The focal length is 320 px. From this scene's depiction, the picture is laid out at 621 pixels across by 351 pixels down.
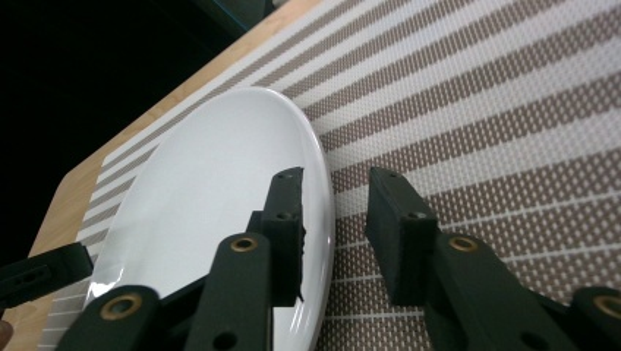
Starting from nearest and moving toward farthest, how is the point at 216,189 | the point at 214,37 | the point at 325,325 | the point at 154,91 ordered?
the point at 325,325 < the point at 216,189 < the point at 154,91 < the point at 214,37

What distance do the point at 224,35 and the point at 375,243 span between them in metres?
1.265

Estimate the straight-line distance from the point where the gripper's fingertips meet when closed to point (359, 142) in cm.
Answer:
3.8

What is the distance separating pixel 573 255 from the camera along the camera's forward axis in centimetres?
8.1

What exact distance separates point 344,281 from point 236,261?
6.7 centimetres

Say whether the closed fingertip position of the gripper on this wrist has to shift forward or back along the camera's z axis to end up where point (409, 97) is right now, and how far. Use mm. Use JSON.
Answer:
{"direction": "forward", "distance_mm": 21}

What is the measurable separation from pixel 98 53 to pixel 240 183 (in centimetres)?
103.5

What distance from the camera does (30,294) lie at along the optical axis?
180 millimetres

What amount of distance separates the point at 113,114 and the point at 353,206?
3.666 feet

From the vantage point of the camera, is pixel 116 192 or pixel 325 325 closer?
pixel 325 325

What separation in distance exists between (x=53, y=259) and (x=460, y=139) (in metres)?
0.229

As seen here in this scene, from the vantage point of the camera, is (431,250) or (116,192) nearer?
(431,250)

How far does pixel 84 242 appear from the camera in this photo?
31.6 cm

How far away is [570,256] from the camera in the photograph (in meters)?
0.081

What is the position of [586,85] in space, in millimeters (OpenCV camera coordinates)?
(82, -27, 94)

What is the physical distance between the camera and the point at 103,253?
227mm

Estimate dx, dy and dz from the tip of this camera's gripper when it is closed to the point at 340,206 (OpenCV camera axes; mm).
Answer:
(4, 7, 22)

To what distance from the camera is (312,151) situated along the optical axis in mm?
116

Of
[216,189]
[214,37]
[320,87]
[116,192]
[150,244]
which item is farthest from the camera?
[214,37]

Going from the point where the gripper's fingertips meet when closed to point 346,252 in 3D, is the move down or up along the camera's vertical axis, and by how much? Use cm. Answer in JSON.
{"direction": "down", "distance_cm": 2.4}

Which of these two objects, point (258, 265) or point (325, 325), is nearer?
point (258, 265)

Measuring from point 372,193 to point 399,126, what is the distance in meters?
0.049

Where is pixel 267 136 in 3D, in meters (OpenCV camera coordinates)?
(-0.023, -0.021, 0.175)

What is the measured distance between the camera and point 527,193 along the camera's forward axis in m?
0.093

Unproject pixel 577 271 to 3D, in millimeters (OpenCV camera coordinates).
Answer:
(67, 24, 79)

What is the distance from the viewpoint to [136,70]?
40.33 inches

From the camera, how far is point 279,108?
0.531 feet
